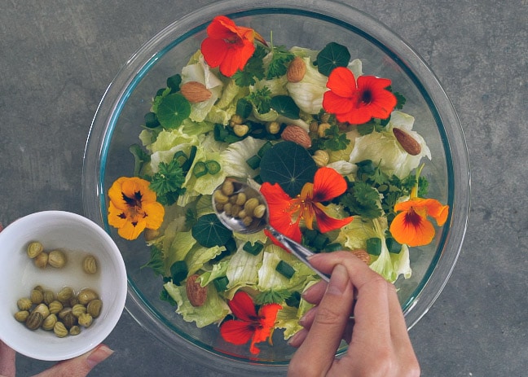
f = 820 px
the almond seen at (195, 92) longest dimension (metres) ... 0.022
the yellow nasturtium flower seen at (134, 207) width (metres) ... 0.039
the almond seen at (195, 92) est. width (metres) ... 0.015
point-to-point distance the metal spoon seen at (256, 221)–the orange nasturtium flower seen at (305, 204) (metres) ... 0.036
